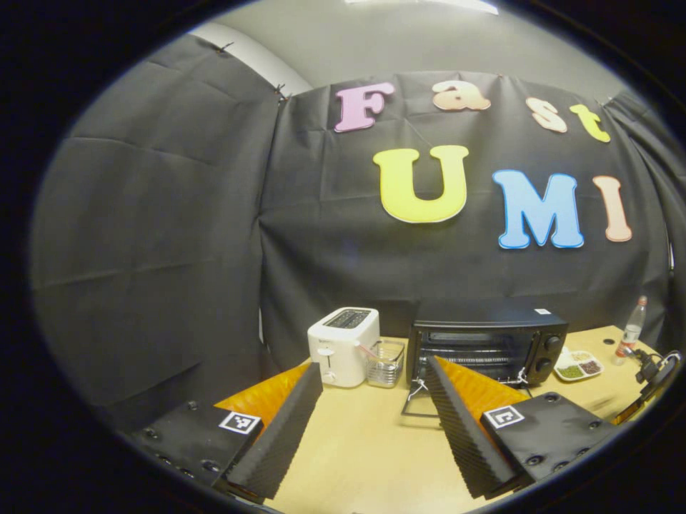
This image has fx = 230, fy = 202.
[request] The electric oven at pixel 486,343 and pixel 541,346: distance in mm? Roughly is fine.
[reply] Approx. 223 mm.
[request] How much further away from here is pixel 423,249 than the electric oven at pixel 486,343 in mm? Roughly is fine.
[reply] Approx. 244 mm.
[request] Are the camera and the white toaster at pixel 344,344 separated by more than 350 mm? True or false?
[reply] True.
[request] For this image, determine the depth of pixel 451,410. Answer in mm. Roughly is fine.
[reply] Approx. 73 mm.
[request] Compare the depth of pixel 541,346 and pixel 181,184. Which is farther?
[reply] Pixel 181,184.
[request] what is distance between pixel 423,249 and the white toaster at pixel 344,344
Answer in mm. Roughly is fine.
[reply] Approx. 473 mm.
